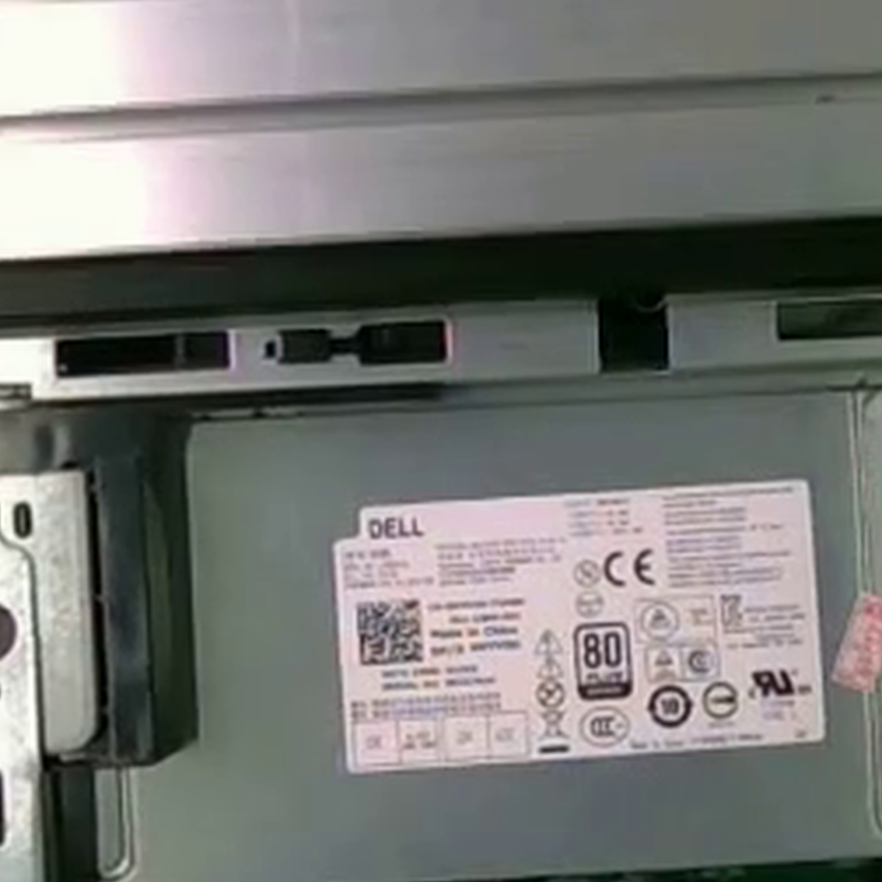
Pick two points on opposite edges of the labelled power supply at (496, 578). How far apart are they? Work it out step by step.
True size ~ 7.7 cm
Opposite edges: (486, 393), (514, 871)
Apparent size = sqrt((514 - 486)**2 + (871 - 393)**2) = 479 px
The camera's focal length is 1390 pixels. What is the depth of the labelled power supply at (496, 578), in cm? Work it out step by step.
Distance from the camera = focal length * true size / apparent size = 1390 * 7.7 / 479 = 22.3 cm
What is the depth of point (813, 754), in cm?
22.3
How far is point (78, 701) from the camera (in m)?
0.21
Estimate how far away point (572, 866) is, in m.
0.22
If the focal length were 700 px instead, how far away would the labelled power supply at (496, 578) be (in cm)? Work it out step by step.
Distance from the camera = focal length * true size / apparent size = 700 * 7.7 / 479 = 11.3 cm
